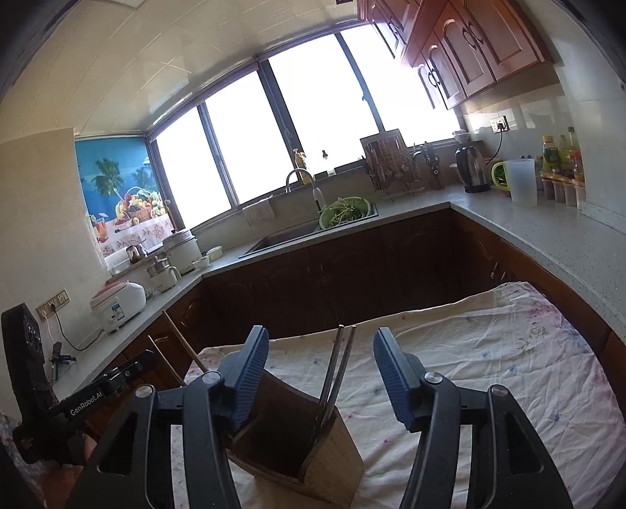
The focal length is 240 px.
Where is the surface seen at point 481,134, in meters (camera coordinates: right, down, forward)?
(1.127, -0.923, 1.179)

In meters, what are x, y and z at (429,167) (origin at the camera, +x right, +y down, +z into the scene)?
(0.663, -0.603, 1.242)

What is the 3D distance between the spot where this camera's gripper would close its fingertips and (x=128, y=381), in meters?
0.176

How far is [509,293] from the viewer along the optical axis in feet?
1.145

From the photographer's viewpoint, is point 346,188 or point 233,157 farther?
point 233,157

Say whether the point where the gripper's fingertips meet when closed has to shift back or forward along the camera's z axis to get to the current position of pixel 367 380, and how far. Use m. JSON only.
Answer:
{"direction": "forward", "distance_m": 0.216}

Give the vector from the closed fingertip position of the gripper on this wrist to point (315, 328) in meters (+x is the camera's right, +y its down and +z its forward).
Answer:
(-0.015, 0.309, 1.243)

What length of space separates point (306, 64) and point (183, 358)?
219.5 cm

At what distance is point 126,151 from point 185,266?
51.87 inches

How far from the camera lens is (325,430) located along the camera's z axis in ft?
0.514

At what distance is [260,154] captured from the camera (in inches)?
69.36

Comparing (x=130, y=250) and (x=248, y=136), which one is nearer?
(x=130, y=250)

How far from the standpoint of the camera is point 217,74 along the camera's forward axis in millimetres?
1420

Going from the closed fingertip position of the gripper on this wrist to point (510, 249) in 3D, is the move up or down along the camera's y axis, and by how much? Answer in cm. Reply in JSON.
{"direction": "up", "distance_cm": 9.0}

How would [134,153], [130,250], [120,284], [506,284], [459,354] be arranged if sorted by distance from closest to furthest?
[459,354] → [506,284] → [120,284] → [130,250] → [134,153]

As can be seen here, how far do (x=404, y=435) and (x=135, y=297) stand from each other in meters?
1.348

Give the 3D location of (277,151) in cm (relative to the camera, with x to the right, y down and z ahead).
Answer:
(-31.6, -92.3, 172.9)

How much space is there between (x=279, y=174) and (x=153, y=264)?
1158 mm

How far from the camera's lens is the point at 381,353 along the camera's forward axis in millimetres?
103

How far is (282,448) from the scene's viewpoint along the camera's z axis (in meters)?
0.186

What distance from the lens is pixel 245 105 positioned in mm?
1606

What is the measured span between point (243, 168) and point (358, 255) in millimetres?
1324

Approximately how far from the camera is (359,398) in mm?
317

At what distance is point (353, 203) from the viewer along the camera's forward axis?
1344 mm

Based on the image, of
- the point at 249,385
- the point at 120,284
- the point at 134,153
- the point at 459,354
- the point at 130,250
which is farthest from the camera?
the point at 134,153

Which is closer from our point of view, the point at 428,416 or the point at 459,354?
the point at 428,416
